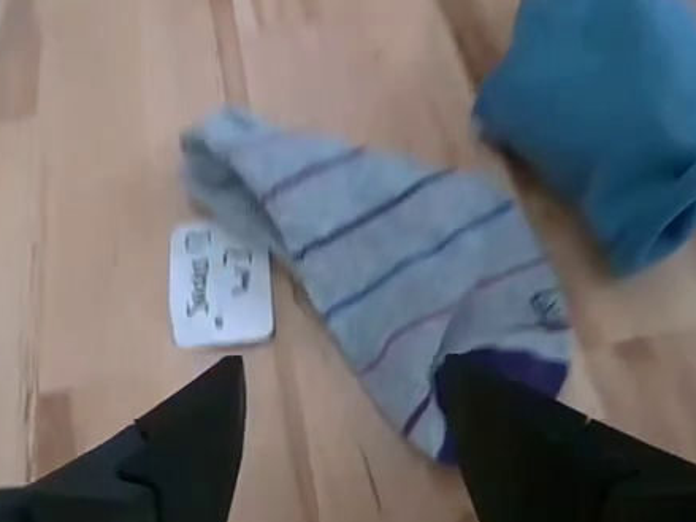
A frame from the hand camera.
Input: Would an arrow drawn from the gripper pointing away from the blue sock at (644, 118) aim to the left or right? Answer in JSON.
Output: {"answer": "left"}
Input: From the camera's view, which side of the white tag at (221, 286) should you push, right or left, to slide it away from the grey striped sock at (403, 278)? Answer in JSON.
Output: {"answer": "right"}
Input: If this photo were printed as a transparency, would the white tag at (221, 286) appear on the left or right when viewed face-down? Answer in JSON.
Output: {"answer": "right"}
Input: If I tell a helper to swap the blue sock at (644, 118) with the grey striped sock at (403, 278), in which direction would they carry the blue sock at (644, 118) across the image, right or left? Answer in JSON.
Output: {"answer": "left"}
